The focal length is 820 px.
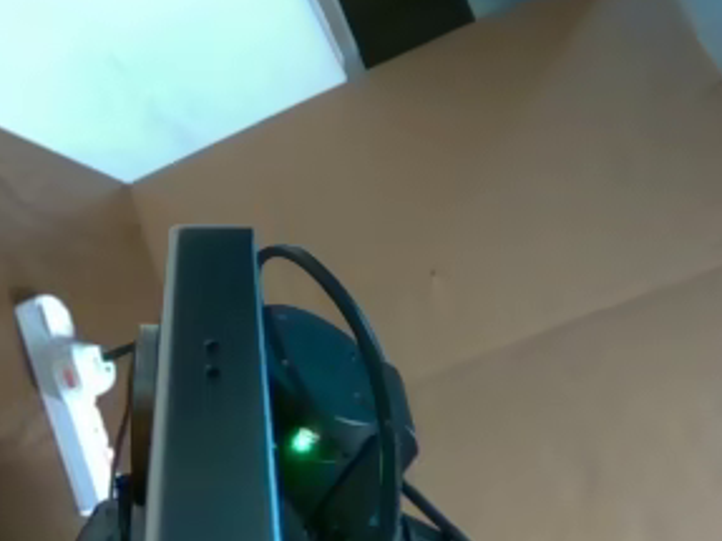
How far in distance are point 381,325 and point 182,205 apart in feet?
1.073

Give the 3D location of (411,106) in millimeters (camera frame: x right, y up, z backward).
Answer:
(62, 216, -1102)

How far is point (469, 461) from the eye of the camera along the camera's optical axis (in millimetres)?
1053

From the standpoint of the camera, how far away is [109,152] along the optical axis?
1.019 meters

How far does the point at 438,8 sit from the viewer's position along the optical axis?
1.157 m

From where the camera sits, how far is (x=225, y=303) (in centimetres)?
9.6

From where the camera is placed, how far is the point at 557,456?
1040 millimetres

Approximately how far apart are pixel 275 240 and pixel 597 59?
1.526ft

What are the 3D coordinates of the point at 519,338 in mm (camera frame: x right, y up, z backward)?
(190, -83, -1059)

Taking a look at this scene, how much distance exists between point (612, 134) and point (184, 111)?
52.6cm

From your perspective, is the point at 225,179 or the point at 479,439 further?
the point at 225,179

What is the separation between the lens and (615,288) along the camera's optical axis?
104.9 cm

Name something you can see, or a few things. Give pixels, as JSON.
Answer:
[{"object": "phone", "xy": [210, 461]}]

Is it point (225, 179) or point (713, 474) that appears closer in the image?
point (713, 474)

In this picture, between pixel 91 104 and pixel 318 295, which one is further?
pixel 318 295

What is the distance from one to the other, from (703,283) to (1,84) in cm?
82.0

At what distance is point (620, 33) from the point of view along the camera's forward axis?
3.510ft

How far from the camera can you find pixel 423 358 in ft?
3.519
